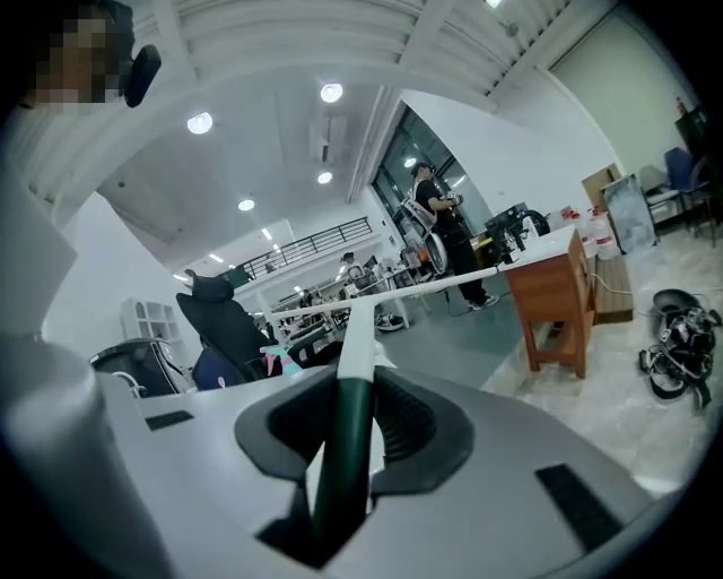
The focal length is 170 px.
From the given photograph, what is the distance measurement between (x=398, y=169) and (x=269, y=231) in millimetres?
5201

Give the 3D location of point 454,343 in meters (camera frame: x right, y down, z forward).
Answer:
(0.787, 0.483, 1.271)

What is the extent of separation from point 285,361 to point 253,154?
5734 mm

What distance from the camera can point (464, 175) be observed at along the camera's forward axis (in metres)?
3.001

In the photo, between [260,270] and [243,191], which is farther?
[260,270]

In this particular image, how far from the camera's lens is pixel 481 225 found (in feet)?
10.505

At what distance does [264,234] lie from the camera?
6.132 meters

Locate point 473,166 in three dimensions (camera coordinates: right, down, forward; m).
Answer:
(2.132, -2.209, 2.464)

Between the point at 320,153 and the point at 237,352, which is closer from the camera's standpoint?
the point at 237,352

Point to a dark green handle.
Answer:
(340, 454)

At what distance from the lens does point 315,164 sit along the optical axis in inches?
195.96

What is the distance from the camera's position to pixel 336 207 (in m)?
6.741

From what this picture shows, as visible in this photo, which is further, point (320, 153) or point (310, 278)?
point (310, 278)

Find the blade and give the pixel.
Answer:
(452,284)

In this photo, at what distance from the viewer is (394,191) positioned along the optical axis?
5.172 metres

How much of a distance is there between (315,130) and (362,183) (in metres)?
2.660

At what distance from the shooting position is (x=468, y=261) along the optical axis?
1588mm

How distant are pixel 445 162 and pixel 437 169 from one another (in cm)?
30.5

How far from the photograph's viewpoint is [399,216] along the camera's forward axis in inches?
220.19
